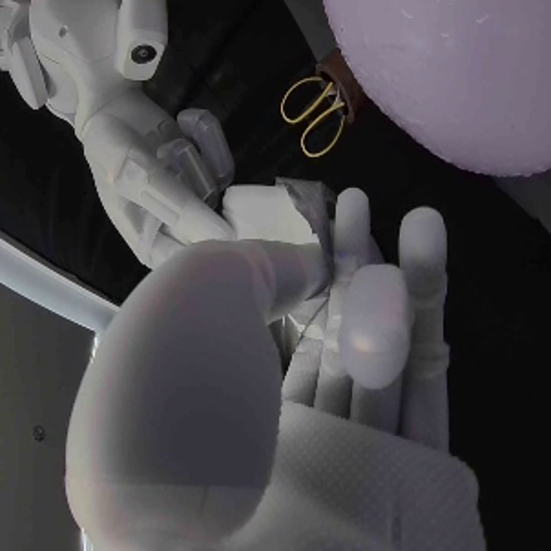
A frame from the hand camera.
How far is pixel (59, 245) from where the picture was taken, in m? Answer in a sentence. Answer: The range from the camera to pixel (59, 245) is 1.155 m.
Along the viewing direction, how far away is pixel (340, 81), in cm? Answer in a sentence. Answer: In camera coordinates, pixel (340, 81) has a depth of 27.0 cm.
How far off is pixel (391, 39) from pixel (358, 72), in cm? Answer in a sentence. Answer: The vector from pixel (358, 72) to pixel (391, 39) has a length of 3.7 cm.
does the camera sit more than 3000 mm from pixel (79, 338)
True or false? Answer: false
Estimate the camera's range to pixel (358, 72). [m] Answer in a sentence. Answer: Pixel (358, 72) sits 0.105 m from the camera.
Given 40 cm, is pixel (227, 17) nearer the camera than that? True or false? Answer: false
